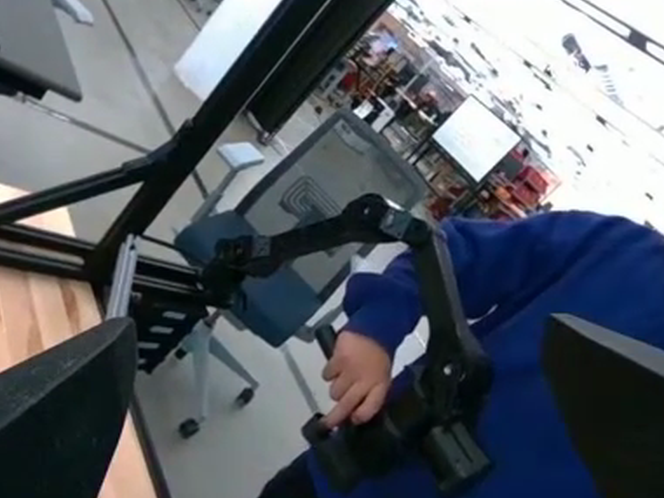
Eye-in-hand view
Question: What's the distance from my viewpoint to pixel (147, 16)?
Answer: around 5.016 metres

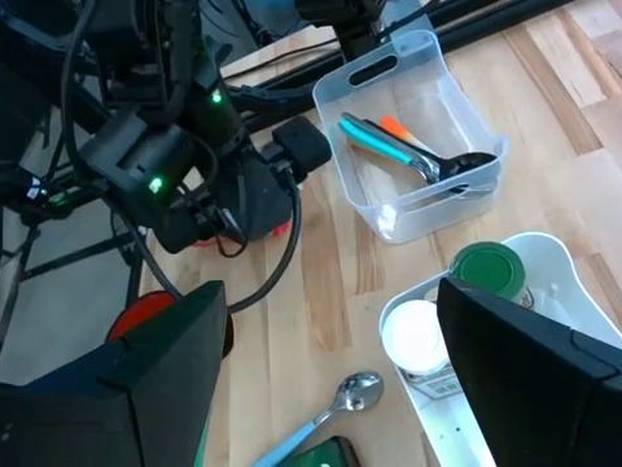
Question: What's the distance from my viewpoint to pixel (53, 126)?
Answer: around 2.913 metres

